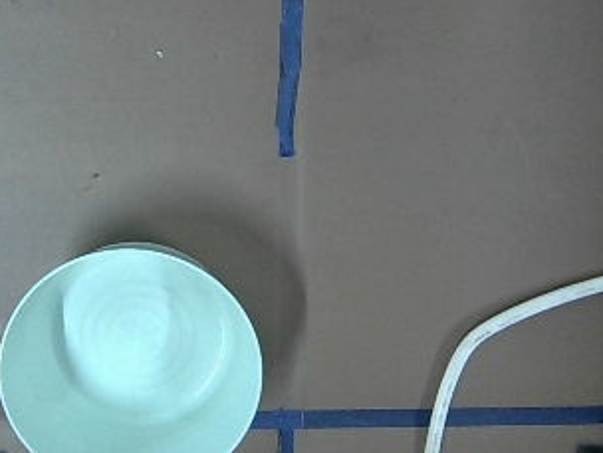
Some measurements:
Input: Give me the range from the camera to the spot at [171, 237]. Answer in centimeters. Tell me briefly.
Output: Along the camera's viewing axis, the spot at [171, 237] is 44.6 centimeters out.
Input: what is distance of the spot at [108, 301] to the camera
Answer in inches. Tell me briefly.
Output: The camera sees the spot at [108, 301] at a depth of 17.7 inches.
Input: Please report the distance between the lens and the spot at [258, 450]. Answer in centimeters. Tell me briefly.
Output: The spot at [258, 450] lies at roughly 48.5 centimeters from the camera.
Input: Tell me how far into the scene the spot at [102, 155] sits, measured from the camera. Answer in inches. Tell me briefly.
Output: Seen from the camera, the spot at [102, 155] lies at a depth of 16.9 inches.
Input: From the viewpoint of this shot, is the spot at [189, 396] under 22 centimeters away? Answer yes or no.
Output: No.
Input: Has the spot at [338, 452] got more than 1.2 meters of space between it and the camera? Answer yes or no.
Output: No.
